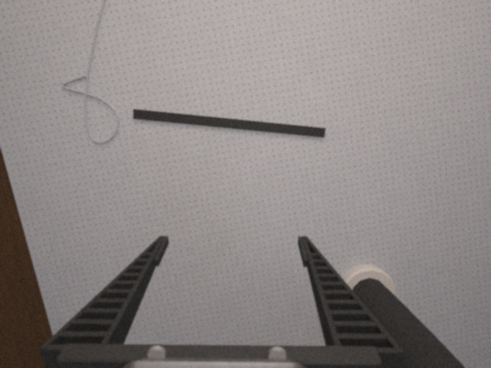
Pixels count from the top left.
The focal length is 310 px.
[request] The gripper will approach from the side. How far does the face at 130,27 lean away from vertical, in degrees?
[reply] Approximately 90 degrees.
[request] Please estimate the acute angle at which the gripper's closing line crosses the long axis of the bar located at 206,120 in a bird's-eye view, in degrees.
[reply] Approximately 6 degrees.
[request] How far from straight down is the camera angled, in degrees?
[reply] Approximately 7 degrees.
